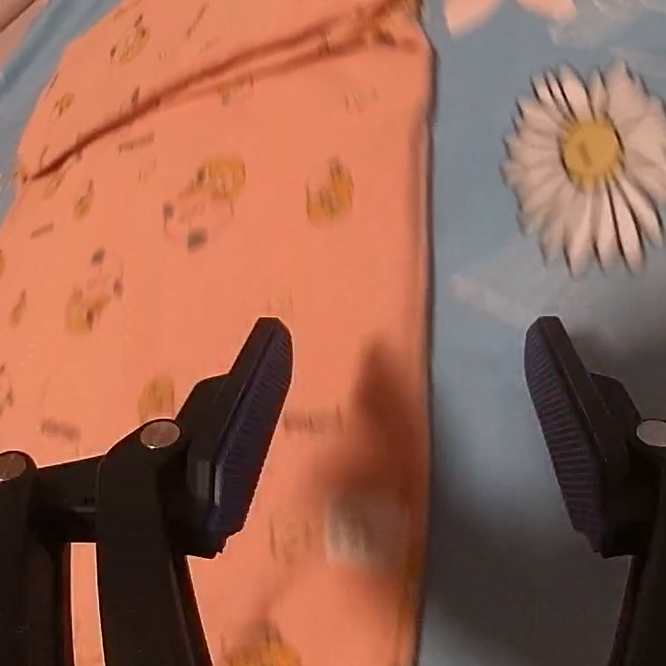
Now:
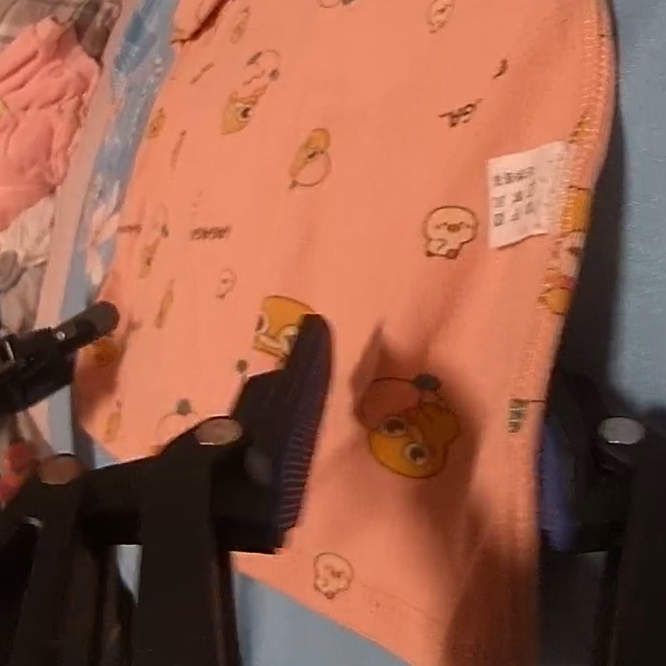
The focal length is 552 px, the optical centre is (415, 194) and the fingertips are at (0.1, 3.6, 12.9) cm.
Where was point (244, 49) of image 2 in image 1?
[87, 234]
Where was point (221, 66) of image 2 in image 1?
[63, 238]
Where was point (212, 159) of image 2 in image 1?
[56, 349]
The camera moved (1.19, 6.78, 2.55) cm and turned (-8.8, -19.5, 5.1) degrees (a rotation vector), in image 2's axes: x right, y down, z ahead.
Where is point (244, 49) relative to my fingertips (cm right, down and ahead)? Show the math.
Match in image 1: (87, 234)
Lens distortion: too large to triangulate
Depth by eye: about 27.5 cm
Right of the camera: about -9.0 cm
Down from the camera: about -7.7 cm
From the fingertips = (right, down, depth) - fingertips = (-9.0, -7.7, 27.5) - (0.1, 3.6, 12.9) = (-9.1, -11.3, 14.6) cm
Between the fingers? no
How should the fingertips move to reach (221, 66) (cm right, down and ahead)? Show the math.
Match in image 1: (63, 238)
Lens distortion: too large to triangulate
Depth by eye: about 29.5 cm
Right of the camera: about -11.0 cm
Down from the camera: about -7.3 cm
From the fingertips = (right, down, depth) - fingertips = (-11.0, -7.3, 29.5) - (0.1, 3.6, 12.9) = (-11.1, -10.9, 16.6) cm
Between the fingers? no
